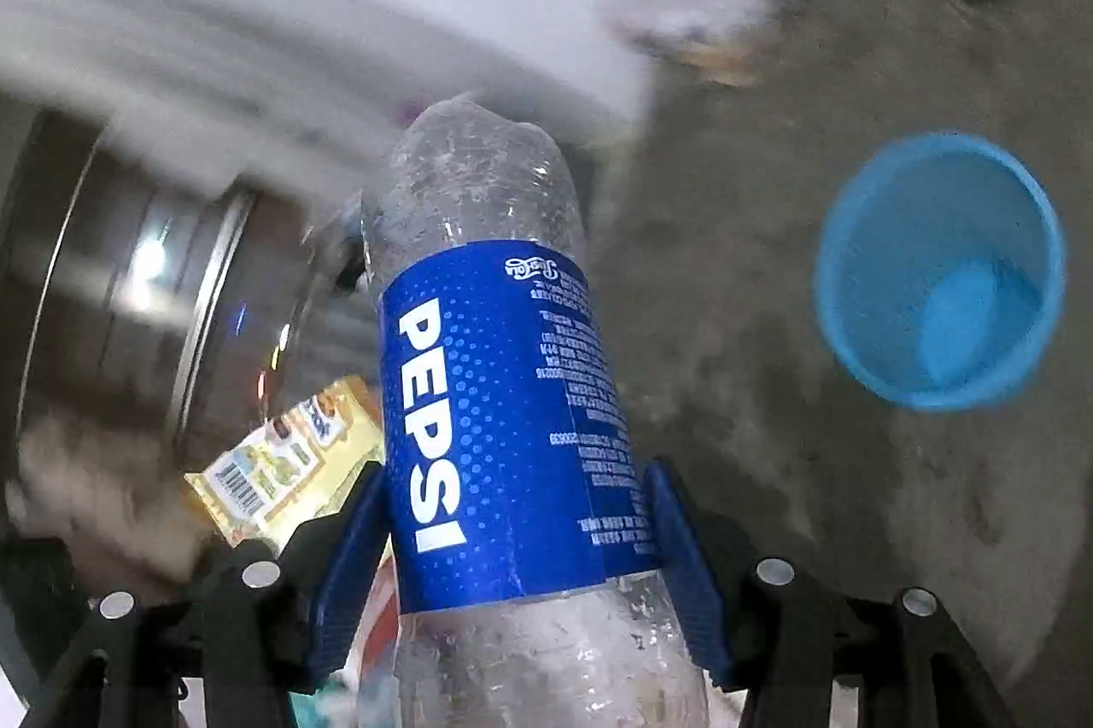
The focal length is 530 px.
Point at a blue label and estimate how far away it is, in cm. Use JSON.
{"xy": [512, 486], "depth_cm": 9.5}
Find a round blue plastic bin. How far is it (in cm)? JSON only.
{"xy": [939, 277], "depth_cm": 46.2}
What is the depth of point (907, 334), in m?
0.459
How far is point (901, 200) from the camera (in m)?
0.407
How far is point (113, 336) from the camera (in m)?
2.170
